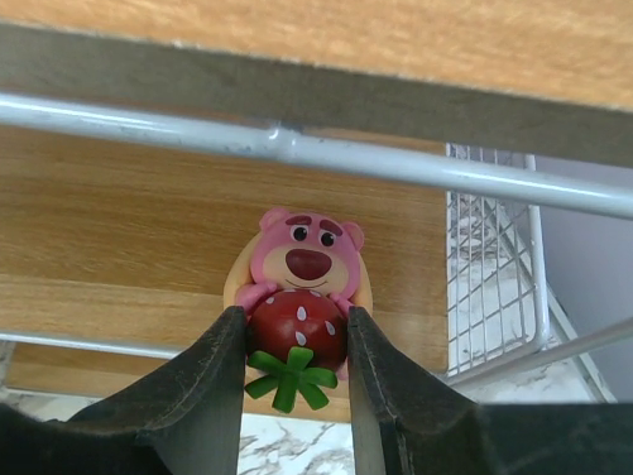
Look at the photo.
In this photo, of point (313, 465) and point (164, 236), the more distant one is point (313, 465).
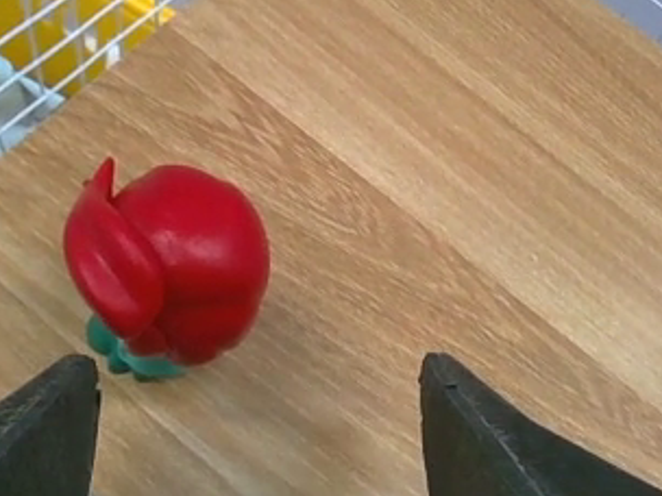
In this photo, of point (151, 40) and point (519, 470), the more distant one is point (151, 40).
